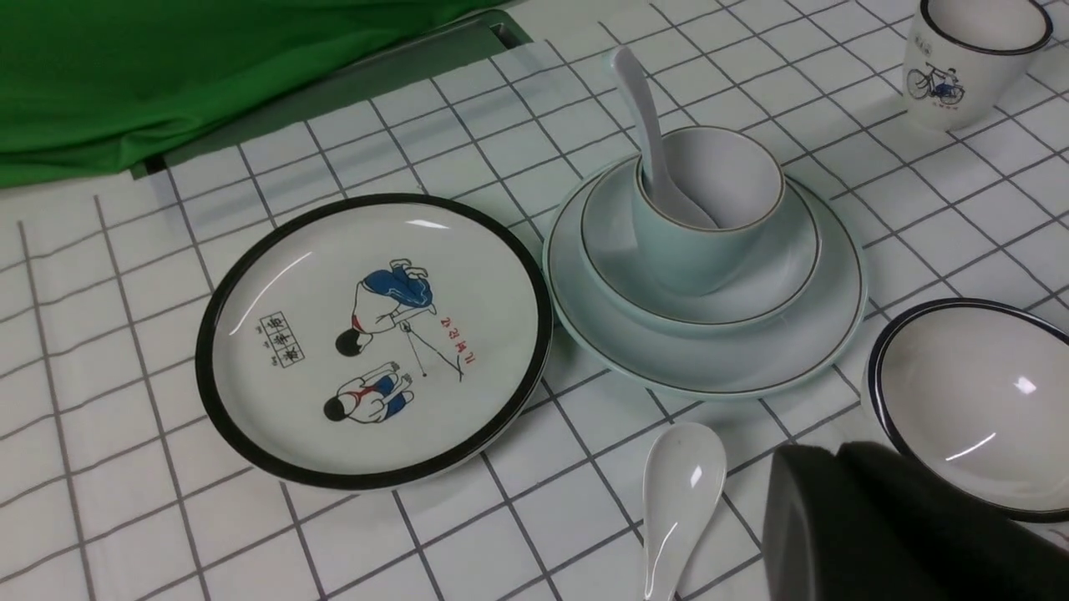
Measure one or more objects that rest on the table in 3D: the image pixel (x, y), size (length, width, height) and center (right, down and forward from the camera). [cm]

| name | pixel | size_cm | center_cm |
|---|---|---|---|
| white plate with black rim | [379, 341] | [18.0, 17.8, 2.2] | [-8.4, 1.9, 41.2] |

